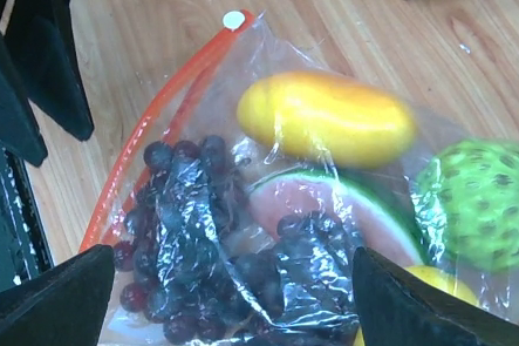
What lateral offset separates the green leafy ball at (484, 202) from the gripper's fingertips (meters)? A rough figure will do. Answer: Right by 0.12 meters.
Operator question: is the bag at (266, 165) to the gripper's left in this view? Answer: No.
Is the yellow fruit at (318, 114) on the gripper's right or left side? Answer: Right.
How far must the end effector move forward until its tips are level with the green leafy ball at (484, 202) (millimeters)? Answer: 65 millimeters.
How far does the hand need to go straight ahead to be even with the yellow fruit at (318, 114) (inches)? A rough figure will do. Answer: 5 inches.
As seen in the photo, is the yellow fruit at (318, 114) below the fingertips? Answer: No.
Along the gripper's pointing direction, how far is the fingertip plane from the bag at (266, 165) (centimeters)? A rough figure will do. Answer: 11 centimeters.
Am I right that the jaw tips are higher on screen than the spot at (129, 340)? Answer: Yes.
